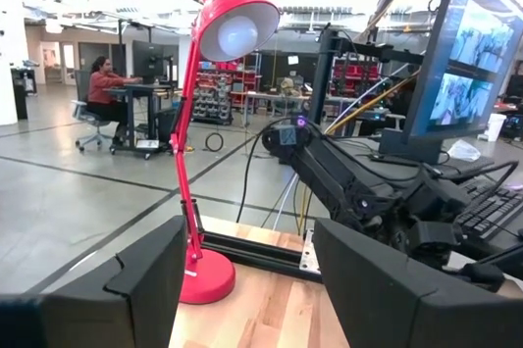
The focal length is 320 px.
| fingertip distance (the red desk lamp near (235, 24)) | 39.6 cm |
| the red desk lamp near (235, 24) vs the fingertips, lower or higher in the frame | higher |
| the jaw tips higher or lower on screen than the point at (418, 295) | higher |
